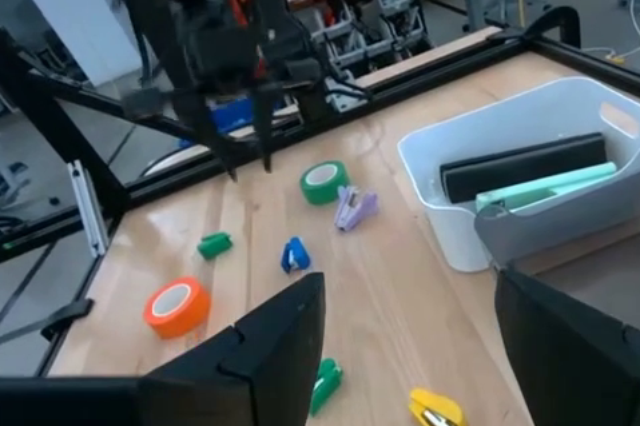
Tell me if the purple stapler remover at 354,207 is wider than 20 millimeters. (yes/no)
yes

Who is nearer to the camera, the small yellow stapler at 436,415 or the black stapler at 523,166?
small yellow stapler

Report the point-to-point distance between the small yellow stapler at 436,415 and the purple stapler remover at 354,207. In millimetres, please.
254

